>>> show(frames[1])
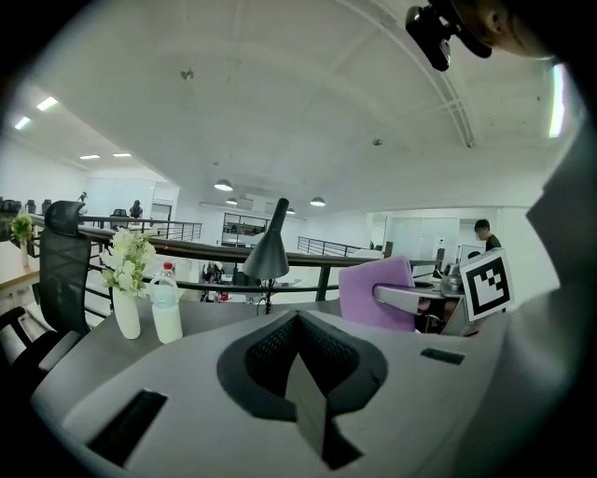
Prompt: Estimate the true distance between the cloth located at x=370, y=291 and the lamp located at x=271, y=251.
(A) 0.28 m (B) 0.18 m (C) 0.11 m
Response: A

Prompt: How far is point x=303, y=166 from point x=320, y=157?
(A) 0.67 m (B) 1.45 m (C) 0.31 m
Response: A

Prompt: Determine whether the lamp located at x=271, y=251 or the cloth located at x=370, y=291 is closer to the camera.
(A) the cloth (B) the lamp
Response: A

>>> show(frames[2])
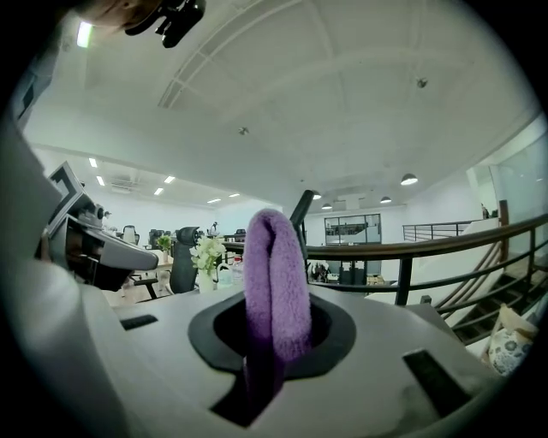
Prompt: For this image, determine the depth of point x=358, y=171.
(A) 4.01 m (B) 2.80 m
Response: A

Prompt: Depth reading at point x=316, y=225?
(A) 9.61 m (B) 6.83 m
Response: B

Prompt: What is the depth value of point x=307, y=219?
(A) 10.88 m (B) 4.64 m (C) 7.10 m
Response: C

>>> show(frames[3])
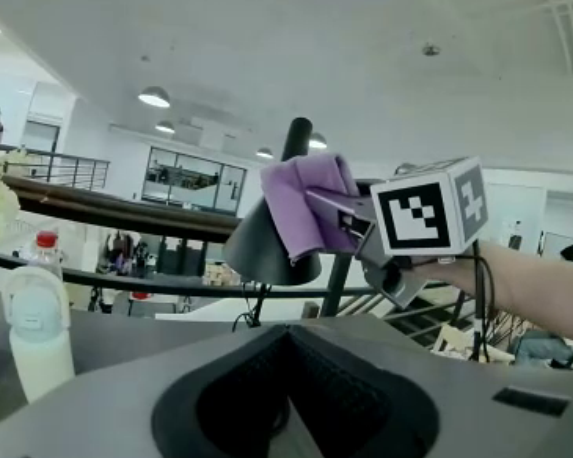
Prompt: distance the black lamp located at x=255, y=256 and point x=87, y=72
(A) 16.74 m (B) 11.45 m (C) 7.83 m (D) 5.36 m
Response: D

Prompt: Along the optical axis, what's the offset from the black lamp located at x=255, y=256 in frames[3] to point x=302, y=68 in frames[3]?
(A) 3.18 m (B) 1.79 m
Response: A

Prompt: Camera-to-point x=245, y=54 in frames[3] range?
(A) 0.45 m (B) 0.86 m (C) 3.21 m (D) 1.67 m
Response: C

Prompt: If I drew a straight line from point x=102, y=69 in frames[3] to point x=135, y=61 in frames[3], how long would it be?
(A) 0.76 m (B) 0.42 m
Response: A

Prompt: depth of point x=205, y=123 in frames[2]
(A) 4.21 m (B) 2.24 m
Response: B

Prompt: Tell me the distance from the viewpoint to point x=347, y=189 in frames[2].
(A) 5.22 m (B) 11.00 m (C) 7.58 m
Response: A

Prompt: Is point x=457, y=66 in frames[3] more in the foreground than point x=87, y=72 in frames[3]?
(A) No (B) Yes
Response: B

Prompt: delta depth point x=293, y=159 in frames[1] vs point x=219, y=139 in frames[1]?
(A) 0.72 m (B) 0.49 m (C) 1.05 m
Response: C

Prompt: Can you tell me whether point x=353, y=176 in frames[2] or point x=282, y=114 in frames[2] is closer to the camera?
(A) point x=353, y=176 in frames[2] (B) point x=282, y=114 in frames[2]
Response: B

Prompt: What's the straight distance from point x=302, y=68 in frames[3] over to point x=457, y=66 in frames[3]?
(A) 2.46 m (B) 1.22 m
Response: A

